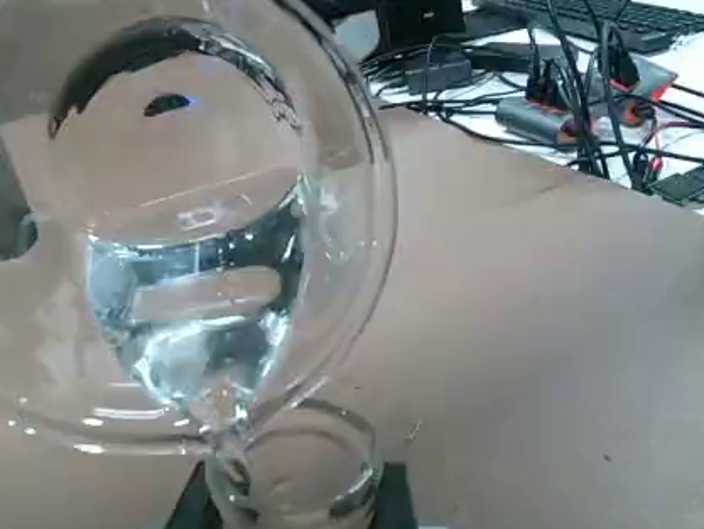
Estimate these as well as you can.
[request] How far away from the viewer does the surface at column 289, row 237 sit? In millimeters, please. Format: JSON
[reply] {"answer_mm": 189}
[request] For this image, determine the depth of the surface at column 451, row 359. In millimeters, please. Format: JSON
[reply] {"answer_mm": 398}
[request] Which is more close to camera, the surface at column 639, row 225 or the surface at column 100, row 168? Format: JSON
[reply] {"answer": "surface at column 100, row 168"}
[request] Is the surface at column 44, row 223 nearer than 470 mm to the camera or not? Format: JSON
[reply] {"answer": true}
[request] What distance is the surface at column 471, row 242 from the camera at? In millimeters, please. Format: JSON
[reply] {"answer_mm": 513}
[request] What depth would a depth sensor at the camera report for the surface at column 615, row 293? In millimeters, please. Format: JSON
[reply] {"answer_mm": 428}
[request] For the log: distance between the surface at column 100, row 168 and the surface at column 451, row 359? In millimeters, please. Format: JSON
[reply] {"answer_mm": 263}
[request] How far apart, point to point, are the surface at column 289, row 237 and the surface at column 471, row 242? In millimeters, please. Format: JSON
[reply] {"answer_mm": 342}
